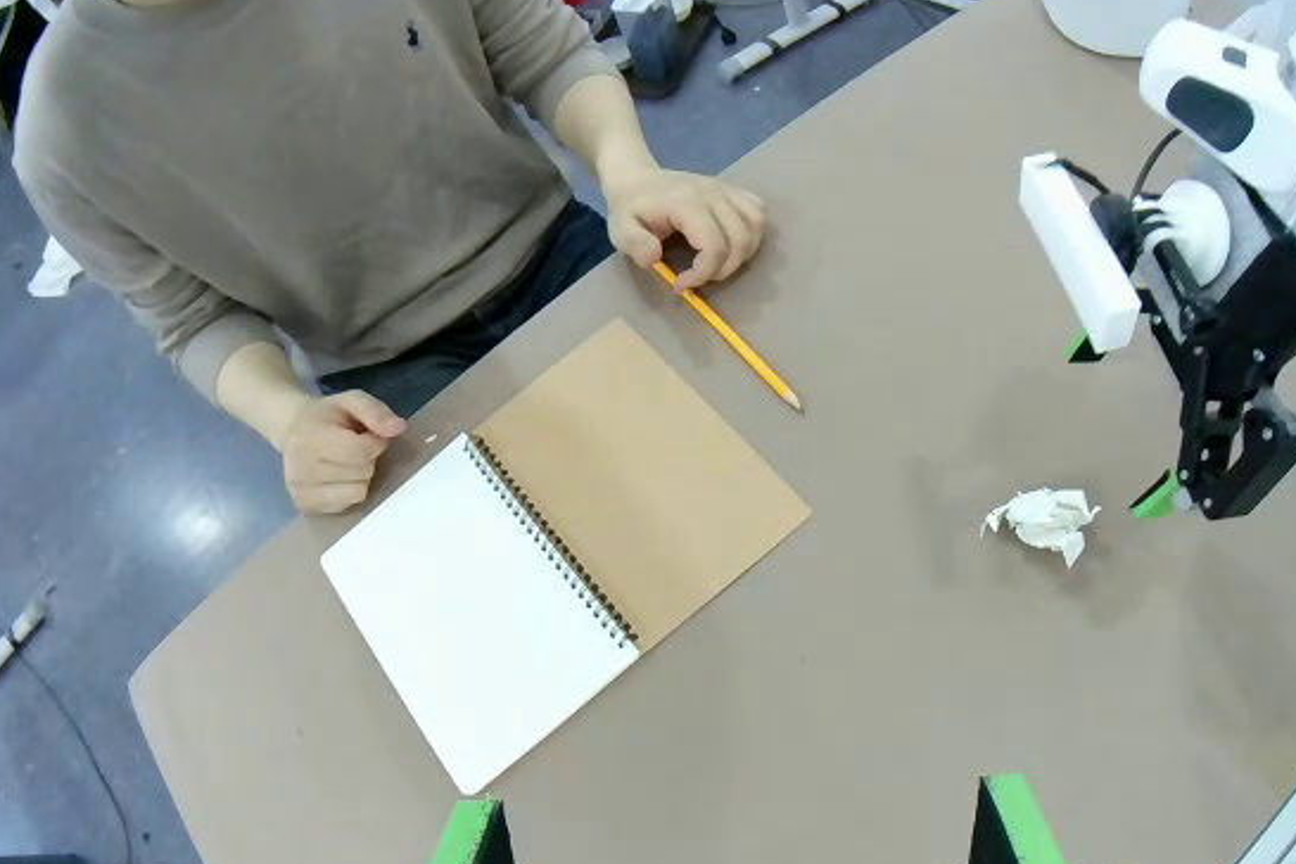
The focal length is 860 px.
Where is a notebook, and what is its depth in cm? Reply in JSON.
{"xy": [566, 530], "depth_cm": 55.9}
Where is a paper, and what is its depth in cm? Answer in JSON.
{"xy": [1047, 518], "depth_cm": 46.8}
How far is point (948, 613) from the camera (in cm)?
48.8
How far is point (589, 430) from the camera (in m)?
0.582
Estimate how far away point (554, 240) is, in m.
0.856
